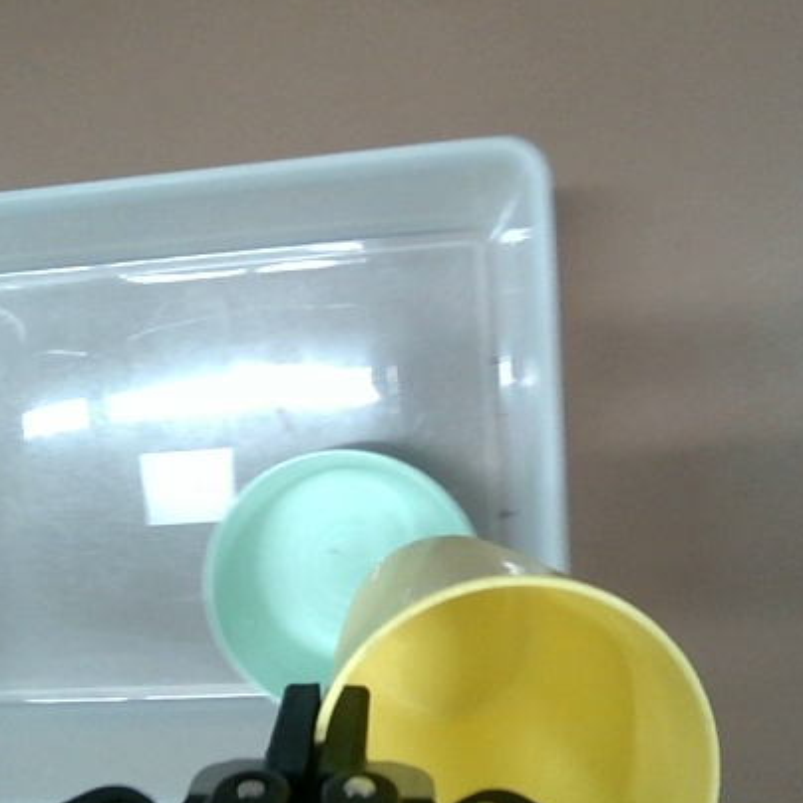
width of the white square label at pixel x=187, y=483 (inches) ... 1.8
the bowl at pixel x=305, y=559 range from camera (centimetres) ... 37.3
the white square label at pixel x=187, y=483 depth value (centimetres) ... 37.7
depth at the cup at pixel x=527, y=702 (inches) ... 8.7
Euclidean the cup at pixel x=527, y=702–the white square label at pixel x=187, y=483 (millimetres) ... 215
